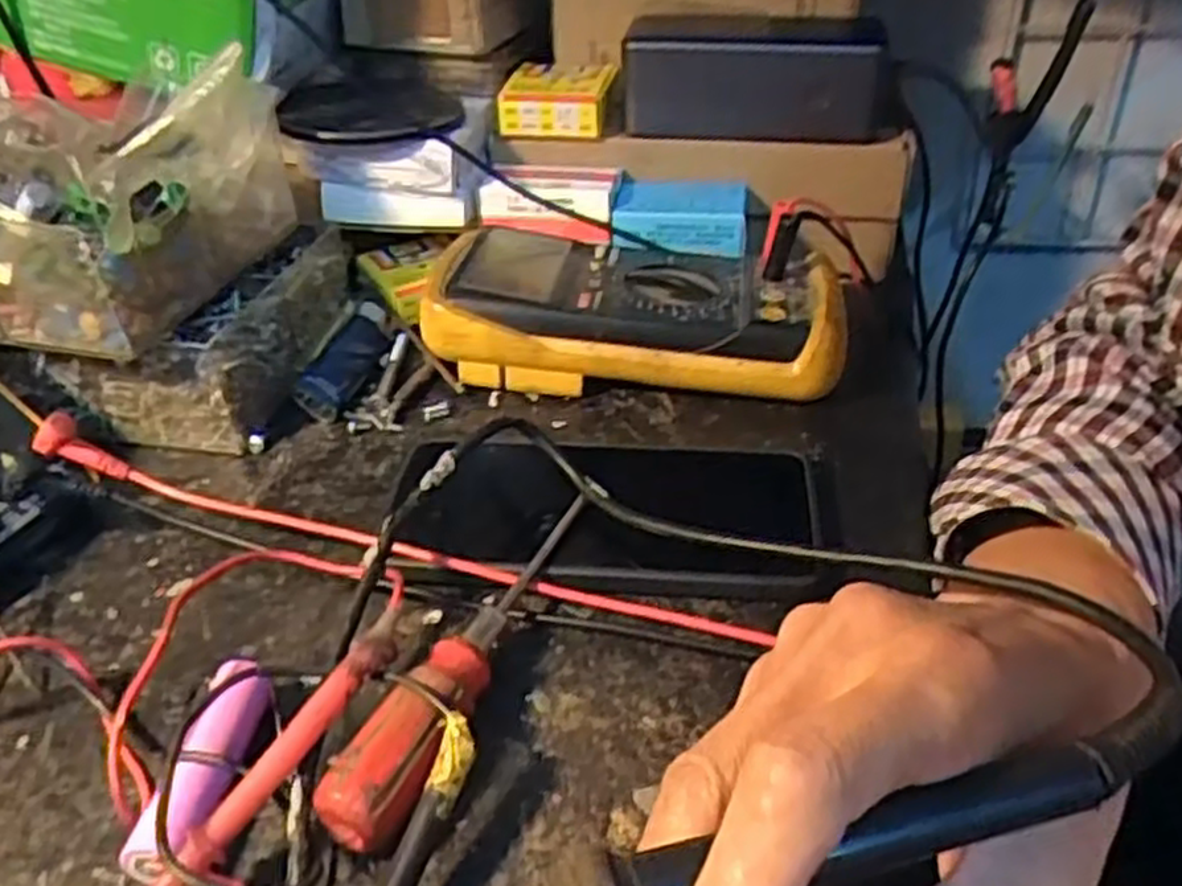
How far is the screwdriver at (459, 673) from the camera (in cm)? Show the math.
Edges: (580, 497), (366, 853)
Real span parallel to the image plane ≈ 13.1 cm
Span in the image = √((580 − 366)² + (853 − 497)²) = 415 px
Focal length ≈ 980 px
Distance = focal length × real span ÷ span in the image = 980 × 13.1 ÷ 415 = 30.9 cm
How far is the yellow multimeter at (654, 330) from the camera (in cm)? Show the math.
Edges: (419, 305), (850, 336)
Real span parallel to the image plane ≈ 20.4 cm
Span in the image = √((850 − 419)² + (336 − 305)²) = 432 px
Distance = focal length × real span ÷ span in the image = 980 × 20.4 ÷ 432 = 46.3 cm
